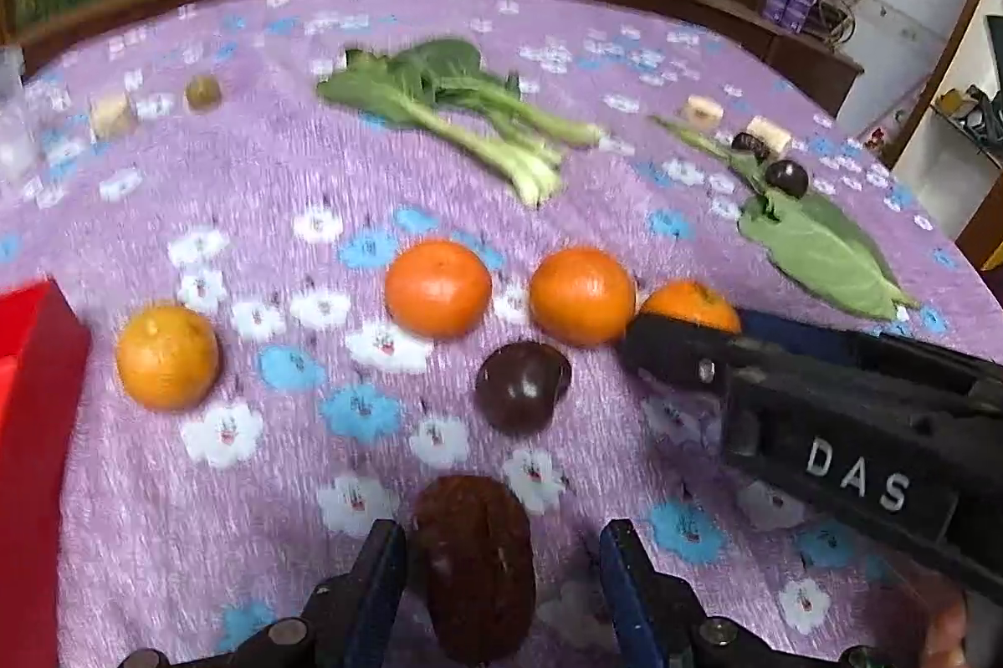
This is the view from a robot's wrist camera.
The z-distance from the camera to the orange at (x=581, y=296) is 15.0cm.
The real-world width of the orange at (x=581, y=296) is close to 3.3cm.
